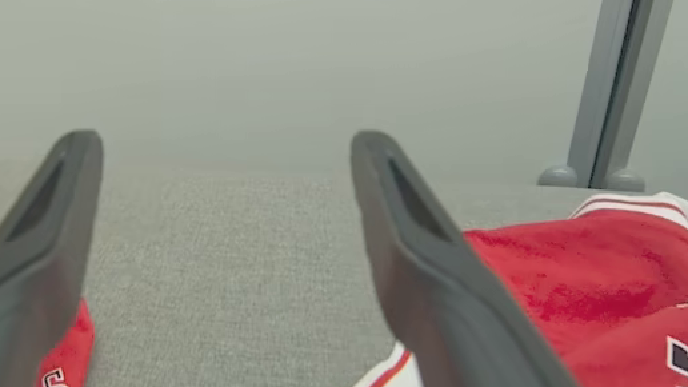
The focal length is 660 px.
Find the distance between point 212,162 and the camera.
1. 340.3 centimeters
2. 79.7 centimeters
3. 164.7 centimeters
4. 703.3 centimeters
2
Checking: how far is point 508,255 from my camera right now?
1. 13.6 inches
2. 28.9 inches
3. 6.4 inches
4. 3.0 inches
1
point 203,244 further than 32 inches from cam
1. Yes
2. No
2
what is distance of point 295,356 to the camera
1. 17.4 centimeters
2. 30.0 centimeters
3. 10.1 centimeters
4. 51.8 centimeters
2
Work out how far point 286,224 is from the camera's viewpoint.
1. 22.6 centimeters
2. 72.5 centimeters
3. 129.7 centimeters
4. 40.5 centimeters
4
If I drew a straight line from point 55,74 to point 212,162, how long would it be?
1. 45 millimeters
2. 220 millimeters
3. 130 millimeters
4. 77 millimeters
2
